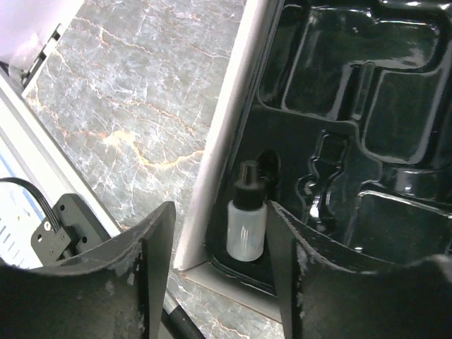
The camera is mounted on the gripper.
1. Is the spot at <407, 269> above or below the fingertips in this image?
Below
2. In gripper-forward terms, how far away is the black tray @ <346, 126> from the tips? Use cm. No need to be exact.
Approximately 3 cm
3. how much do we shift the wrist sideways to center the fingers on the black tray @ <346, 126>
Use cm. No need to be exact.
Right: 7 cm
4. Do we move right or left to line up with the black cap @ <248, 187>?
Right
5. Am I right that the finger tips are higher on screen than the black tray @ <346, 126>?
No
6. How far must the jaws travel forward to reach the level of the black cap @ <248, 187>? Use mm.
Approximately 8 mm
